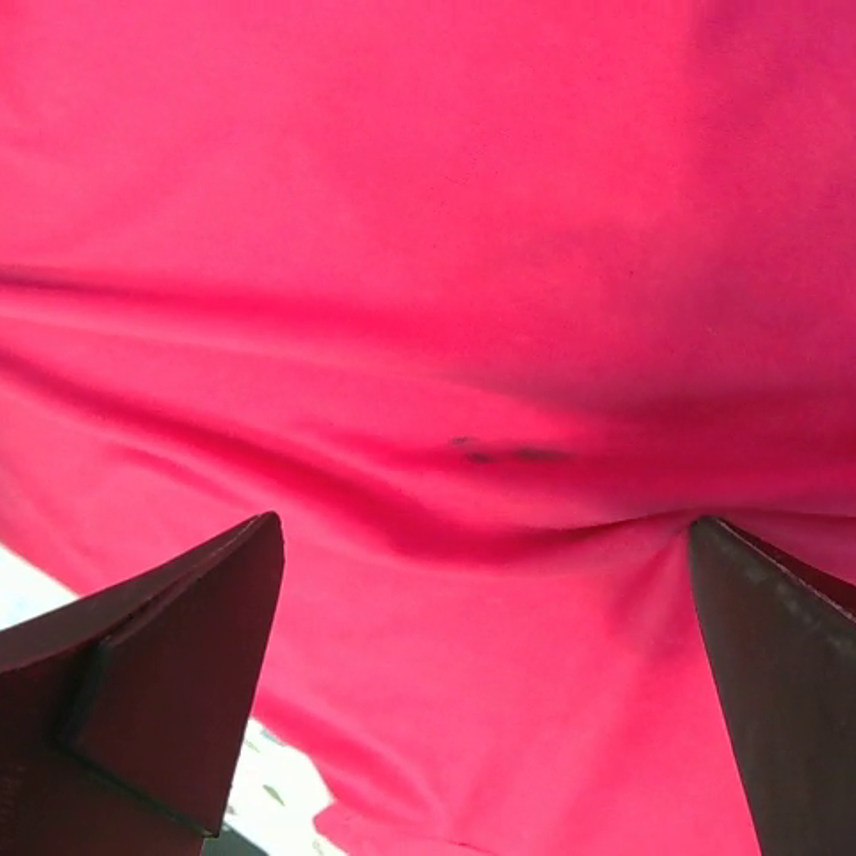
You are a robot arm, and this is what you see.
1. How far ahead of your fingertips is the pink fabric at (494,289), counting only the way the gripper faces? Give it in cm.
about 4.7 cm
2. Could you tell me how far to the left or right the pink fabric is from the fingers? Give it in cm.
right: 0.2 cm
